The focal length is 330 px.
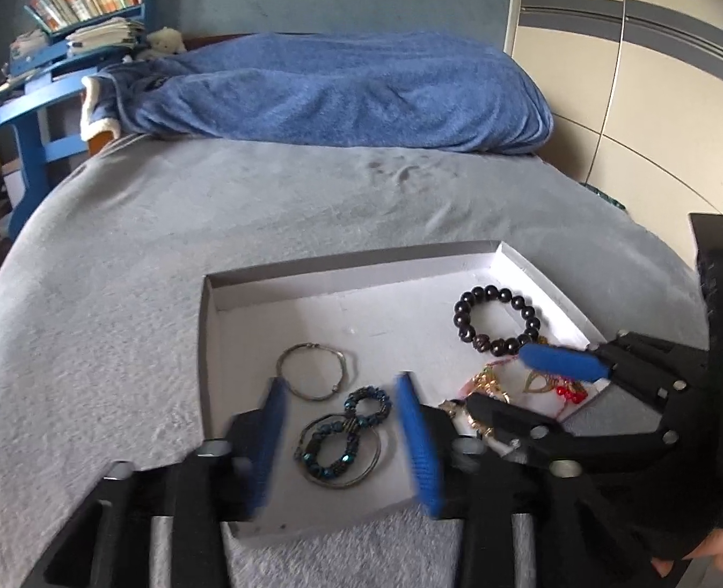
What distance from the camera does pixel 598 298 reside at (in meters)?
0.336

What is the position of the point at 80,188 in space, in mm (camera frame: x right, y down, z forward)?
(-440, -173, 362)

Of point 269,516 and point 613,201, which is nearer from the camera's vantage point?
point 269,516

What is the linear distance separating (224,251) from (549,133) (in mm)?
1007

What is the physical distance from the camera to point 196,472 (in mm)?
64

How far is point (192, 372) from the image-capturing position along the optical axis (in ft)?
0.655

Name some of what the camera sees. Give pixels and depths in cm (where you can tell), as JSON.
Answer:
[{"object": "blue desk", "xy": [27, 110]}, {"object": "shallow grey tray", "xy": [206, 335], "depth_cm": 19.6}, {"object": "blue beaded bracelet", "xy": [343, 440]}, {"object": "blue blanket", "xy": [343, 94], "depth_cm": 73.5}, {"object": "black bead bracelet", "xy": [496, 319]}]

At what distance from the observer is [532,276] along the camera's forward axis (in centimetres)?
29.2

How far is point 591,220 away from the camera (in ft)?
1.863

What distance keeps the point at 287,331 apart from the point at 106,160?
0.561m

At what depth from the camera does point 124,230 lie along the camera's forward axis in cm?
32.9

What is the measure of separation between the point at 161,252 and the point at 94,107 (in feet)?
2.058

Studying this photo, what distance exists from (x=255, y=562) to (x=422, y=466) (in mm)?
113

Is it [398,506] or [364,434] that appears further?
[364,434]

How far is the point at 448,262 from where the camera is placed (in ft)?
1.022

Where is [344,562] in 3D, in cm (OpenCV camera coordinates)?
(-0.6, 13.1, 12.3)

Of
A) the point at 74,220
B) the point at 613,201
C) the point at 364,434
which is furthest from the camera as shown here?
the point at 613,201

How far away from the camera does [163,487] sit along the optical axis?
6.5 cm
